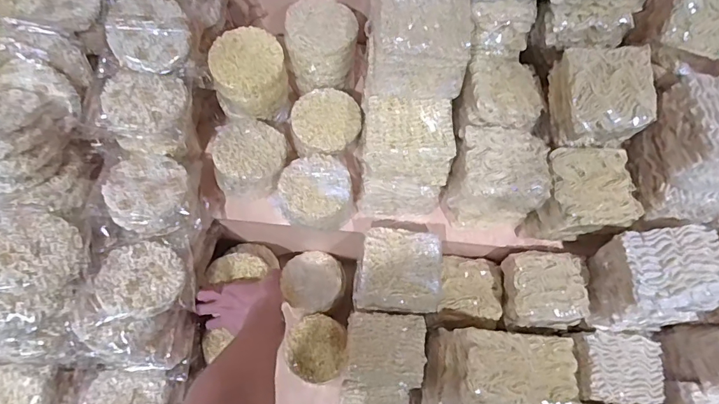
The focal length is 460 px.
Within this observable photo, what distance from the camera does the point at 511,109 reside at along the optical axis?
66.1 cm

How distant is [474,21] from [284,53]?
302 millimetres

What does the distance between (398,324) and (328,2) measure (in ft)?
1.768

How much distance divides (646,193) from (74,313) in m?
0.810

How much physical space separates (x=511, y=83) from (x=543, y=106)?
0.202ft

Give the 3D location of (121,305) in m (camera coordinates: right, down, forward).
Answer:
(-0.317, 0.139, 0.614)

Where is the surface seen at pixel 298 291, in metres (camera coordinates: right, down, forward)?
(-0.111, 0.165, 0.838)

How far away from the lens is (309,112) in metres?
0.758

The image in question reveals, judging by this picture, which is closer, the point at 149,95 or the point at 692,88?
the point at 692,88

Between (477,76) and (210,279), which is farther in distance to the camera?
(210,279)

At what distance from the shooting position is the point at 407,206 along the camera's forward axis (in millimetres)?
735

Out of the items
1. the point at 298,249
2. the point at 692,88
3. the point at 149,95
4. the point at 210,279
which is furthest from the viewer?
the point at 298,249

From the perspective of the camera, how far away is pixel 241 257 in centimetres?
76.7

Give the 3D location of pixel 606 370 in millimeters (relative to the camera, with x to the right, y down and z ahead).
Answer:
(393, 268, 710)

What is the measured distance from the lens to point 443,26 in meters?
0.592

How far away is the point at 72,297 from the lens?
0.616 m

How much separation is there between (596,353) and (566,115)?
384mm

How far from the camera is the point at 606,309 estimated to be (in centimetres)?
69.5

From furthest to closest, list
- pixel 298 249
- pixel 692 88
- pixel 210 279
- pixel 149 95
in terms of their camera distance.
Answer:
1. pixel 298 249
2. pixel 210 279
3. pixel 149 95
4. pixel 692 88

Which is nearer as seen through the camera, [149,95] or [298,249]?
[149,95]

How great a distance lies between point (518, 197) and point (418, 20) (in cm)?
27.0

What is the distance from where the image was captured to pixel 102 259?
64.6 centimetres

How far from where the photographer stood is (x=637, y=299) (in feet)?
1.936
